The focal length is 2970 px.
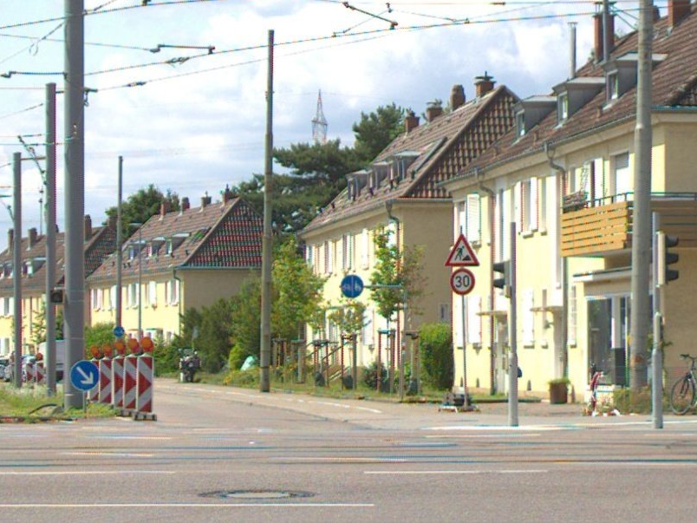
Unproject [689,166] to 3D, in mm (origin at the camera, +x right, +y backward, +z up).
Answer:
(7230, -63193, 2002)

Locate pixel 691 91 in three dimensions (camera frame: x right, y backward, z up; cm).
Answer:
(751, -6533, 369)

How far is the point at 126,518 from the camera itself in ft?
62.3

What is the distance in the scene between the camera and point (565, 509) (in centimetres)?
2007

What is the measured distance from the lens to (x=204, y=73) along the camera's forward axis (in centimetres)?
5204

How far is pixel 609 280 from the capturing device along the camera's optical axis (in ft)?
235

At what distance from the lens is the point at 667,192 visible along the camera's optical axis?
57939 millimetres

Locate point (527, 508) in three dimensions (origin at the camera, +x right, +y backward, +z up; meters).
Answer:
(1.21, -20.11, -1.66)

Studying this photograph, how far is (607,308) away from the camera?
235ft

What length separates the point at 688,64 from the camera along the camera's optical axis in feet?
232

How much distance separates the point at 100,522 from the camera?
61.5 ft

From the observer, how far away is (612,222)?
6582 centimetres
